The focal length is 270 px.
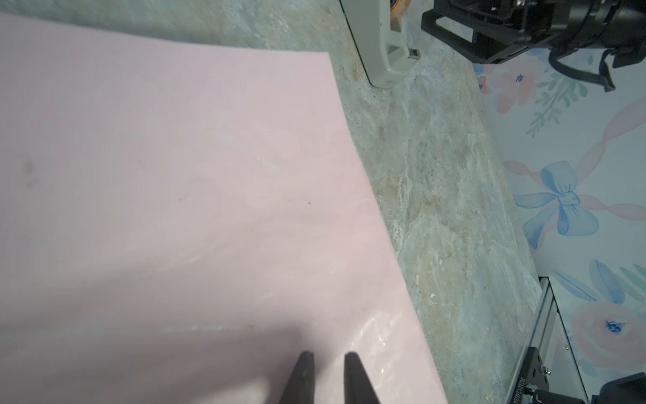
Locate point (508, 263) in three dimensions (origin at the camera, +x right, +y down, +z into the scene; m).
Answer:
(0.318, 0.099, 0.448)

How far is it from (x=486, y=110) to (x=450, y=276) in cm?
37.5

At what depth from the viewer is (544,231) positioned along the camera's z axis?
556 mm

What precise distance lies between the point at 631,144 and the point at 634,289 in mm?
252

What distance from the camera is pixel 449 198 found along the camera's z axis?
0.36 m

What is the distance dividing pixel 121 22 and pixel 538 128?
0.66 metres

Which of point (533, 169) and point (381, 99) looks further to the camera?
point (533, 169)

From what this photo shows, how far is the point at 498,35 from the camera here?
25.1 cm

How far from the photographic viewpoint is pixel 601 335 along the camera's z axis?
0.53 metres

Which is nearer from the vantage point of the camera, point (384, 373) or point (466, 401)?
point (384, 373)

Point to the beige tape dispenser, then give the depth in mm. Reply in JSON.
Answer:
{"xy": [372, 28], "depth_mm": 275}

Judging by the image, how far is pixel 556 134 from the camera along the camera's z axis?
1.669 ft

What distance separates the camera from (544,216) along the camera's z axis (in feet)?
1.80

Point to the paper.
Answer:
(161,174)

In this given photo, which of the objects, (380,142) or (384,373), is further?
(380,142)

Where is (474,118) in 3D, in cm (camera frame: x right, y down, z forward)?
(27.6, -14.1, 48.3)

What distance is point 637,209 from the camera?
17.87 inches

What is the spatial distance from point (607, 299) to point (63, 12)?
0.83 meters

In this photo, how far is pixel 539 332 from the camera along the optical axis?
0.47m
